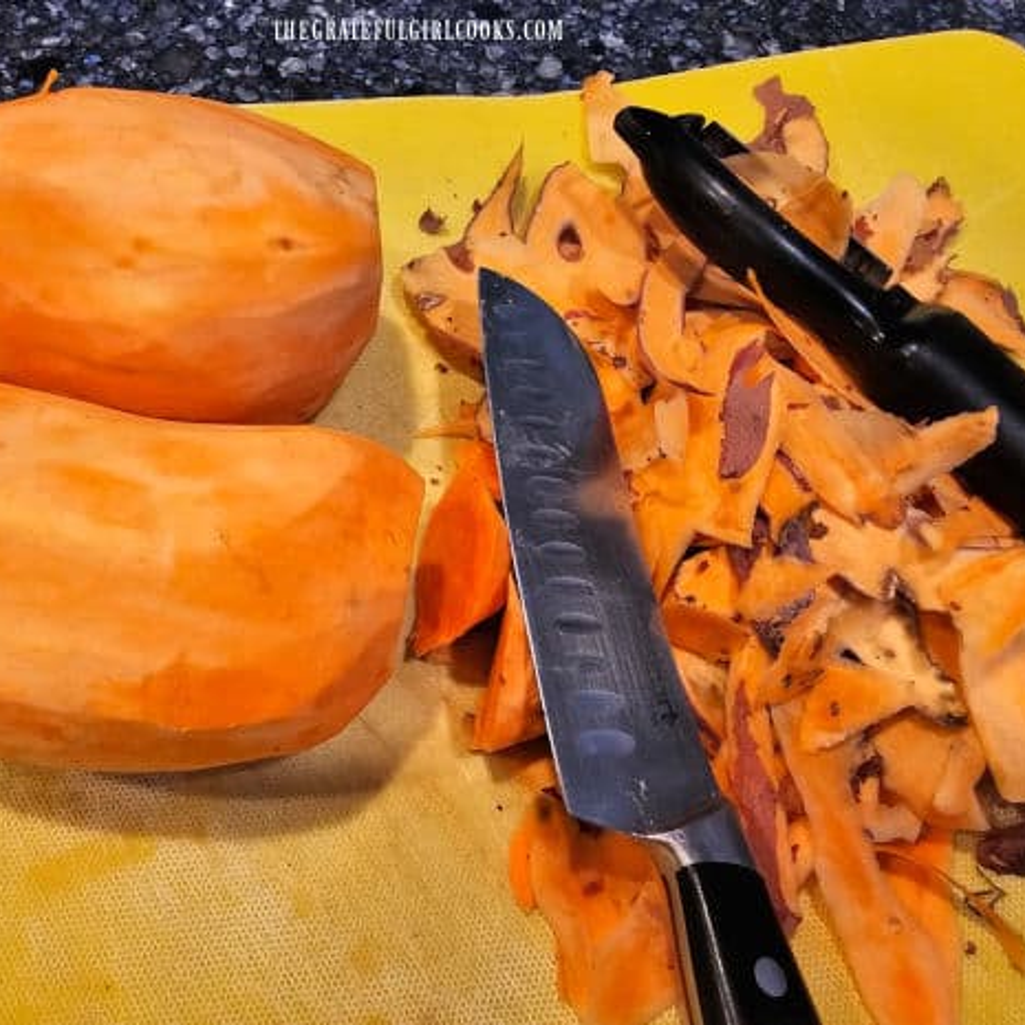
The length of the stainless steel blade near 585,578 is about 13.8 cm.
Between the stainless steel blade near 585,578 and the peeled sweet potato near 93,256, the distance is 13.9 cm.
